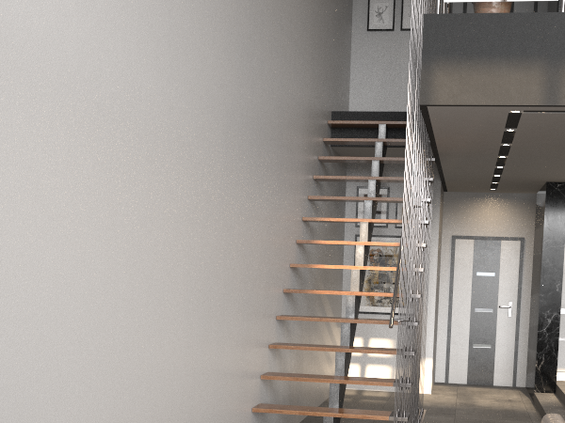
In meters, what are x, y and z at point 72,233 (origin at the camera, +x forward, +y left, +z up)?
(3.39, 0.83, -0.10)

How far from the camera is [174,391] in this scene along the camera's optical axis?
4.49 metres

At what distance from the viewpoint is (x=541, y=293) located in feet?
31.7

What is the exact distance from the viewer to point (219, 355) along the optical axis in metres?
5.31

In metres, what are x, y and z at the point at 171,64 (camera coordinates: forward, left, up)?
(4.49, 0.56, 0.74)

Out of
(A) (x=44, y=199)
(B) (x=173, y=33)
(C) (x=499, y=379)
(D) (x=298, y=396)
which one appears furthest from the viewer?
(C) (x=499, y=379)

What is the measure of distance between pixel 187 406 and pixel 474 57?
3.00 meters

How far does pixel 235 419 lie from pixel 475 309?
6.25 metres

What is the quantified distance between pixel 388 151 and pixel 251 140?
375 centimetres

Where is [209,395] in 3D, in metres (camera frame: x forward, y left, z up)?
(5.10, 0.46, -1.15)

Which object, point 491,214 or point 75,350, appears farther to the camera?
point 491,214

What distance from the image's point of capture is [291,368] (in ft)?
24.5

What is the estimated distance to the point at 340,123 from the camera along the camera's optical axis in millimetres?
9049

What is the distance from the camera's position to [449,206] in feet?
37.3

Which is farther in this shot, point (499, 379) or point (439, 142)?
point (499, 379)

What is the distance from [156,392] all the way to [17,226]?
155cm

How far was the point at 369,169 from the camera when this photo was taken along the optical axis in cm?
1045

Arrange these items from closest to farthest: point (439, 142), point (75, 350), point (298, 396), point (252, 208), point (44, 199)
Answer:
point (44, 199) → point (75, 350) → point (252, 208) → point (439, 142) → point (298, 396)

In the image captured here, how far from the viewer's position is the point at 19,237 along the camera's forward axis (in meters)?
2.99

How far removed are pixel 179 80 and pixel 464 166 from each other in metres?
4.87

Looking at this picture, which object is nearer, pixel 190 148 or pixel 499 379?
pixel 190 148

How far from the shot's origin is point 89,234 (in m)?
3.53

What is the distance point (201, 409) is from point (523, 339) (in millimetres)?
7168
